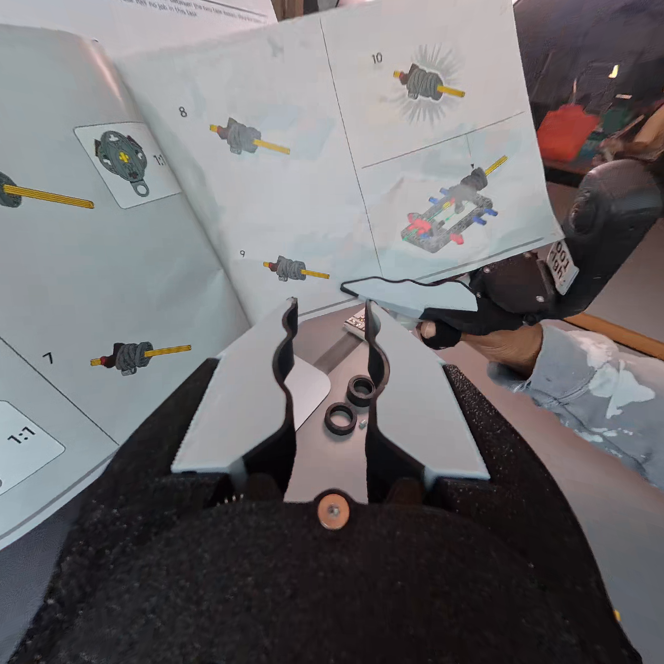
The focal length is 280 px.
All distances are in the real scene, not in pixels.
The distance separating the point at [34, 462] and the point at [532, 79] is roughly 569 cm.
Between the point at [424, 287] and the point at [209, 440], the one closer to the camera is the point at [209, 440].
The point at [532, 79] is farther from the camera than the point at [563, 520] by 365 cm.
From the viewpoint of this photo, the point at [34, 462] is 14 cm away.
